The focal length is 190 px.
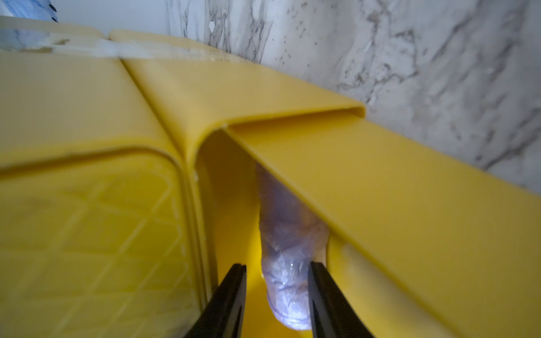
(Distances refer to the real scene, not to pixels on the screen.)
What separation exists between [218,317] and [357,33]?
11.4 cm

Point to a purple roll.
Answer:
(288, 264)

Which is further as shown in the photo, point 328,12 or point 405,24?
point 328,12

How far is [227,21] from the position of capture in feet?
0.504

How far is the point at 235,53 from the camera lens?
15.4 cm

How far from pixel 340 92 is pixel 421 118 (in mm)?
35

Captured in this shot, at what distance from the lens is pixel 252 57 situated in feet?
0.455

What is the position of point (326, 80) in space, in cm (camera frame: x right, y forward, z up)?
(2.8, 9.6, 4.1)

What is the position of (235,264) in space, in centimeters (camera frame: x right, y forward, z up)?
(-1.8, 9.2, -4.4)

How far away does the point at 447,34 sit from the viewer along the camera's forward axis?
0.194ft

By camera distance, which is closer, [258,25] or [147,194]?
[147,194]

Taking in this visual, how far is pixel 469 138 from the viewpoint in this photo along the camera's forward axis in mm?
61

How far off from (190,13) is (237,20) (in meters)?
0.105

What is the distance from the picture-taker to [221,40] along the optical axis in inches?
6.61

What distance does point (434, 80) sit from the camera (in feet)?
0.210

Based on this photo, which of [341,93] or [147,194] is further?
[341,93]

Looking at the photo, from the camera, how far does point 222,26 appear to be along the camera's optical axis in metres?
0.161
